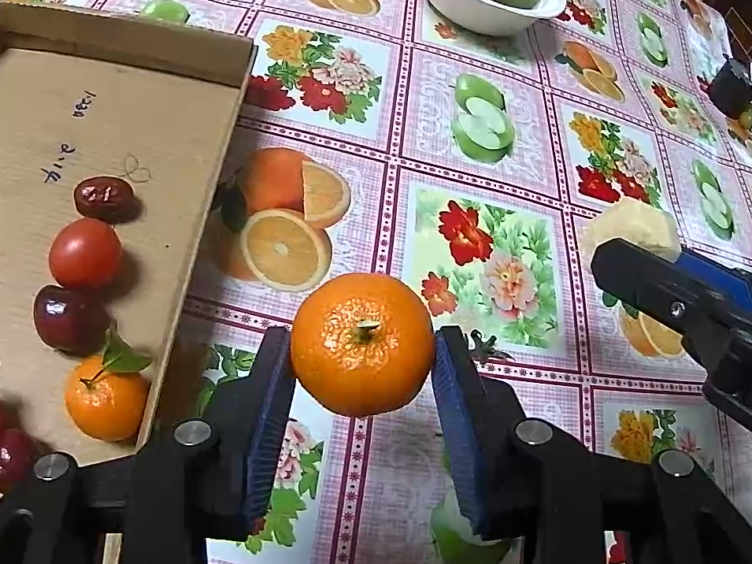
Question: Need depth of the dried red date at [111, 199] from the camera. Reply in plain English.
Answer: 216 mm or so.

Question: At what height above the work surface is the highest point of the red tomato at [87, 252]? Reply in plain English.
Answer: Its top is 36 mm up.

